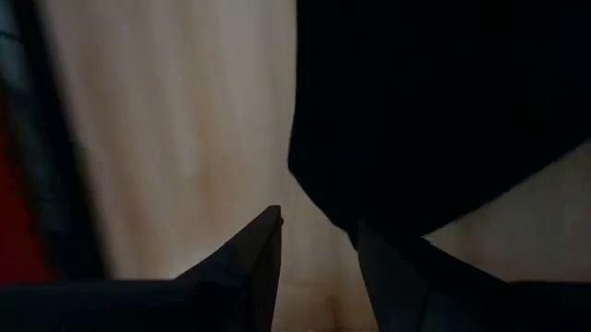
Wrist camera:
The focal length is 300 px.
Is the black cloth at 434,111 to your left, gripper-wise? no
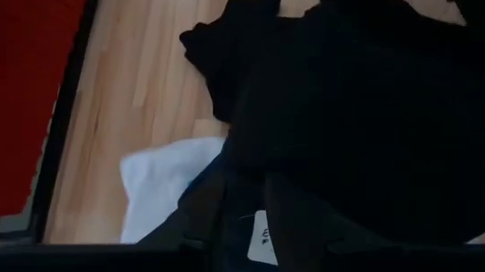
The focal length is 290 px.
Is the small white label at 261,234 to your left, gripper-wise? no
